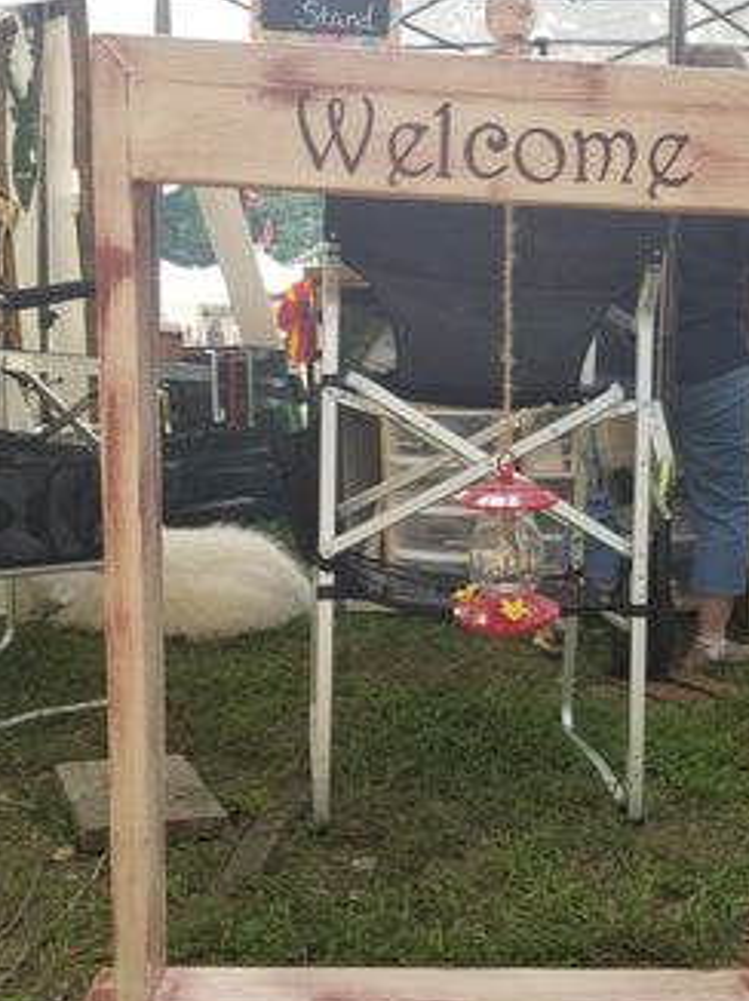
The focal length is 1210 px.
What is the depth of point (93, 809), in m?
2.15
